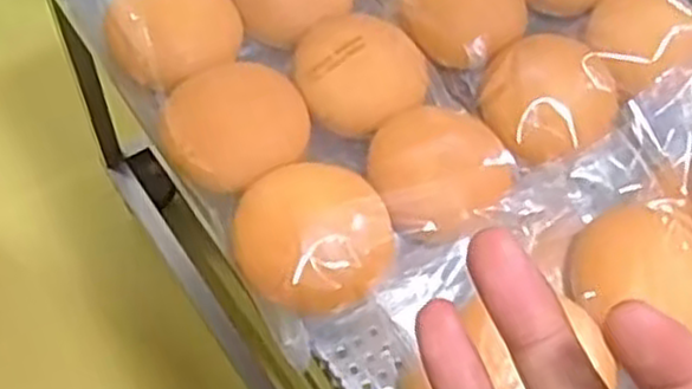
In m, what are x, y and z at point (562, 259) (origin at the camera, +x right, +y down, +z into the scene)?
(0.141, 0.042, 0.570)

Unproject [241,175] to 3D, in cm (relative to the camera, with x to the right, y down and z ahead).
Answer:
(-6.8, -1.3, 57.9)

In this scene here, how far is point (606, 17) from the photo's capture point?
670 millimetres

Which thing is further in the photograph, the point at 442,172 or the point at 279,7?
the point at 279,7

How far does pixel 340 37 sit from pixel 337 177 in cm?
11.3

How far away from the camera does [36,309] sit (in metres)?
1.361

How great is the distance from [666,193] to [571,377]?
0.425m

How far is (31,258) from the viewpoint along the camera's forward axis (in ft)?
4.635

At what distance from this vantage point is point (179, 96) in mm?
604

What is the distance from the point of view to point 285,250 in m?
0.538

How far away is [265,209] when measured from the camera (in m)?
0.551

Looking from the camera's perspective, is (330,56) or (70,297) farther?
(70,297)

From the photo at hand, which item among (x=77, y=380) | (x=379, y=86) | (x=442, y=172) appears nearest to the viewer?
(x=442, y=172)

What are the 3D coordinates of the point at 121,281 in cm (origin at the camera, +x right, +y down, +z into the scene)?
(-36.7, 14.1, 145.5)

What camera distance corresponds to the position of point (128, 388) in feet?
4.516

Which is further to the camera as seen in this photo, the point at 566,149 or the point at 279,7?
the point at 279,7

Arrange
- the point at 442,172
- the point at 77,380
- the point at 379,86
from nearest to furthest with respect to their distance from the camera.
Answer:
the point at 442,172 < the point at 379,86 < the point at 77,380

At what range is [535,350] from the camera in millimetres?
207

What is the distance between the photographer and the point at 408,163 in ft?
1.865

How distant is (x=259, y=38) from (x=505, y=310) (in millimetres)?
485

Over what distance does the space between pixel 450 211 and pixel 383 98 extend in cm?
10.4

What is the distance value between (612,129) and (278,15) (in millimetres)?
260

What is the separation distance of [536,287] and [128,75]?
47.9 centimetres
